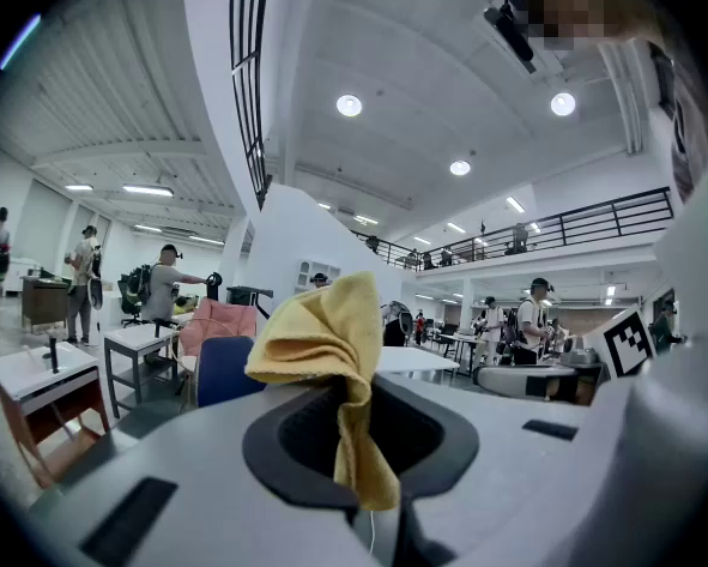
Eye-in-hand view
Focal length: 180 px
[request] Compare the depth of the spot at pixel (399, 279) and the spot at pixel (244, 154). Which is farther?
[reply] the spot at pixel (399, 279)
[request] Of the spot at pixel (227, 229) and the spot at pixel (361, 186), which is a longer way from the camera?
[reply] the spot at pixel (361, 186)
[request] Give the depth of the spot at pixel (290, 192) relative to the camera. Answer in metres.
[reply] approx. 4.22 m
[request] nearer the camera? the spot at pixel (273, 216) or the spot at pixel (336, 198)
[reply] the spot at pixel (273, 216)
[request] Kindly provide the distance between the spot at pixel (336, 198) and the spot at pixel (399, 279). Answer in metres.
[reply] approx. 5.85 m
